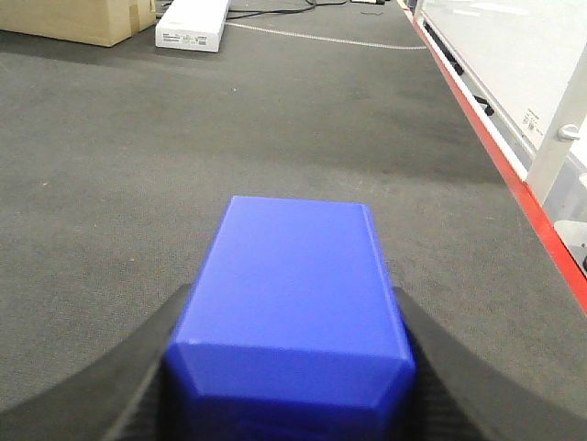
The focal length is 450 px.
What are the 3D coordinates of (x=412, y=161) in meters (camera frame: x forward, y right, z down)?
(0.720, 0.186, -0.070)

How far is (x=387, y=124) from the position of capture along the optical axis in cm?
83.1

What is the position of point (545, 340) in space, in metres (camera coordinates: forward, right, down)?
(0.439, 0.239, 0.129)

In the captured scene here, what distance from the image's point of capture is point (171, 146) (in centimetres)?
66.9

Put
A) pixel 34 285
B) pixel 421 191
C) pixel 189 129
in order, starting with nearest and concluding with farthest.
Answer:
pixel 34 285
pixel 421 191
pixel 189 129

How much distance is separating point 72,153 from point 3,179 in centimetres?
9.4

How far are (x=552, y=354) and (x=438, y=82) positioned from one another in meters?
0.774

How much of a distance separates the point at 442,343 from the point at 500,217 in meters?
0.572

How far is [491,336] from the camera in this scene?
0.434 metres

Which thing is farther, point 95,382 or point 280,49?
point 280,49

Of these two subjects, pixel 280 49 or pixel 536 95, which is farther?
pixel 280 49

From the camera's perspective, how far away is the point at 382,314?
3.66 inches

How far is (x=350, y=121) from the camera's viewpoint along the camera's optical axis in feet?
2.704

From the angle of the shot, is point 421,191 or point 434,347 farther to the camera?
point 421,191

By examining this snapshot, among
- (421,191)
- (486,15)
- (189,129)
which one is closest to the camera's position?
(421,191)

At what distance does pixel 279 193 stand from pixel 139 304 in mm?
247

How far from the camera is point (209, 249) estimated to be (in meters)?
0.114

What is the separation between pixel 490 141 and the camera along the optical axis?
0.822 meters

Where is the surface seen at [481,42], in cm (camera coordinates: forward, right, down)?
(102.9, 41.8, -36.5)

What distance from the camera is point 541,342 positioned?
1.431 feet

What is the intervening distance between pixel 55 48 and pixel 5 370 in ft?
2.666

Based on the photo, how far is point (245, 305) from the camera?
9.4 cm

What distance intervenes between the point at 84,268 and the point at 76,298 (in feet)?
0.128
